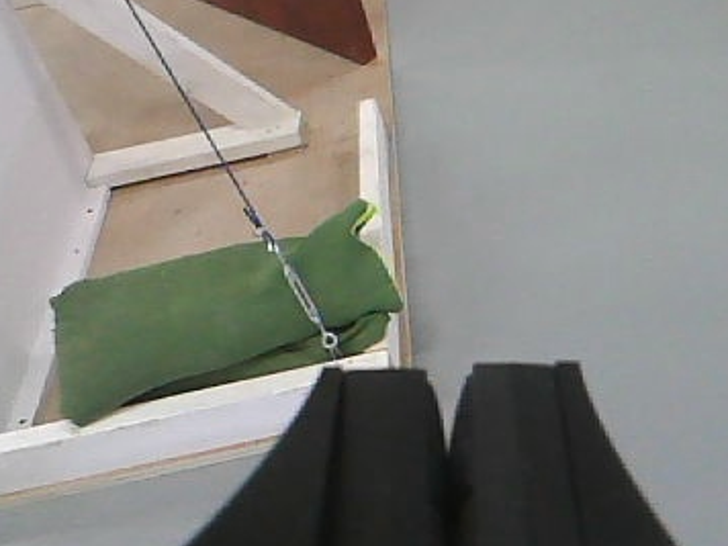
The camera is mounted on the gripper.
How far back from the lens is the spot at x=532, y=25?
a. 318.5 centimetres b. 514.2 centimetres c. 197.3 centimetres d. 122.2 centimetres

c

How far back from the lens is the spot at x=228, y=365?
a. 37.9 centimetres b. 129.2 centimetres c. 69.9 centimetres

b

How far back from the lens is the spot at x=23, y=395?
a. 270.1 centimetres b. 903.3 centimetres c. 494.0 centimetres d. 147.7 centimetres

d

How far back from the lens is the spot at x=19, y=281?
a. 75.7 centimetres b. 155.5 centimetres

b

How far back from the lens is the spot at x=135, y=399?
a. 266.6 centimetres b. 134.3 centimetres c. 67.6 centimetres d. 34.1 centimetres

b

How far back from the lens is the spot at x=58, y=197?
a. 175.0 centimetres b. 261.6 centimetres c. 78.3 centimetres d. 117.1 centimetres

a

